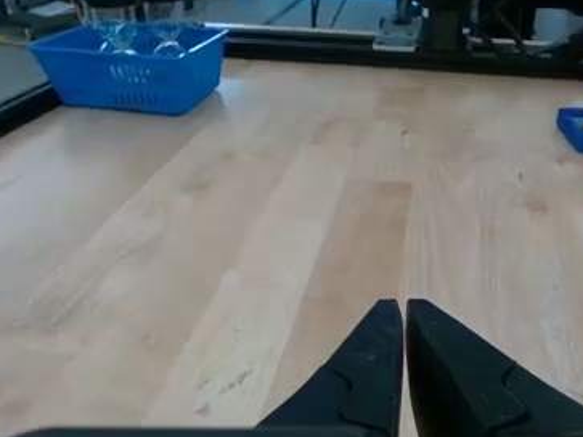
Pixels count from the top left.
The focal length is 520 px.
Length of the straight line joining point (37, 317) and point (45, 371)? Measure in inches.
1.6

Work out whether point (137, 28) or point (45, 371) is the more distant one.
point (137, 28)

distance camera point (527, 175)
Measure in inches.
14.6

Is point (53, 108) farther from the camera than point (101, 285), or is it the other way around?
point (53, 108)

